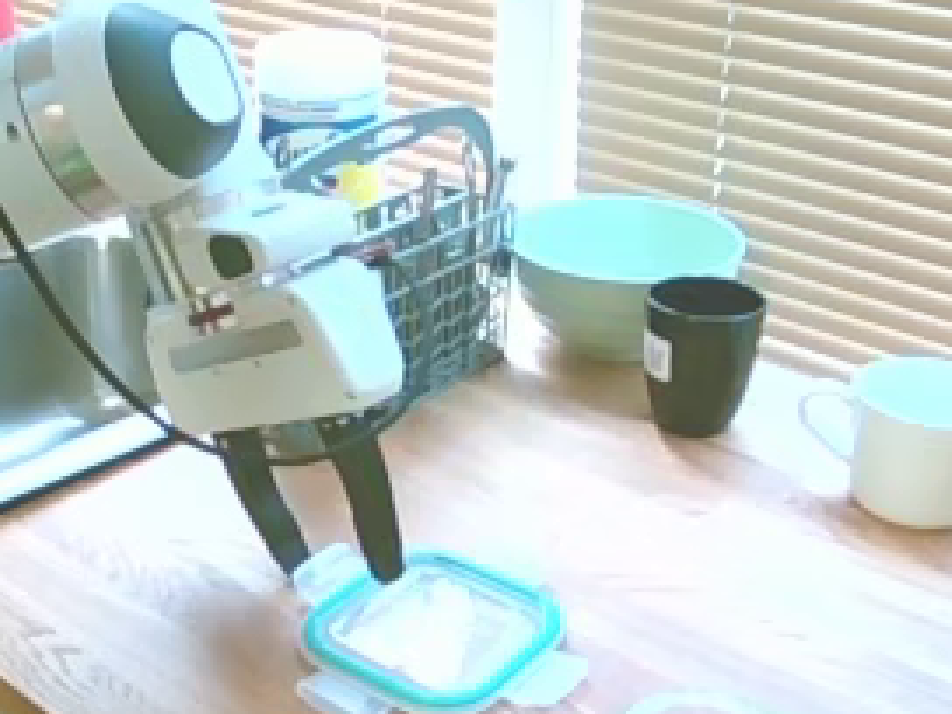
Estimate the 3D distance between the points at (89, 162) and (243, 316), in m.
0.14
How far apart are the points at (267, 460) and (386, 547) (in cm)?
10.6
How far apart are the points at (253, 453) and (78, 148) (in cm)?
24.1
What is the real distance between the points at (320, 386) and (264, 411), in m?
0.06
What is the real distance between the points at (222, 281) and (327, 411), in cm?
8.6
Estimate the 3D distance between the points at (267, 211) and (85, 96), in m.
0.13
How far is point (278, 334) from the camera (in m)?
0.72
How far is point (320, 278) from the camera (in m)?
0.69
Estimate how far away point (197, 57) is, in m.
0.65
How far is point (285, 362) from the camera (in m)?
0.72
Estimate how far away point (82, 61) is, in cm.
61.1
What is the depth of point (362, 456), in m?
0.74
